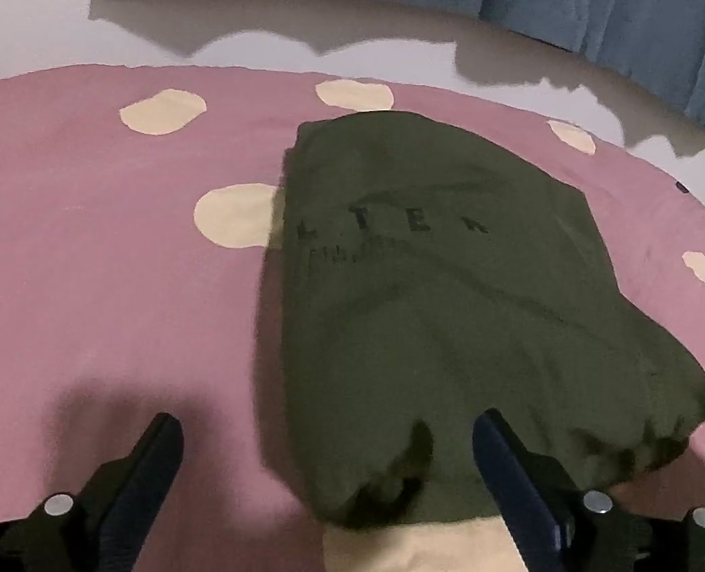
pixel (312, 548) range from camera (inches): 6
depth of pixel (253, 400) (inches): 8
distance camera to pixel (75, 127) (inches): 13
z offset pixel (606, 233) from pixel (330, 365) (inches): 9
camera proximity pixel (645, 105) vs pixel (188, 542): pixel (188, 542)
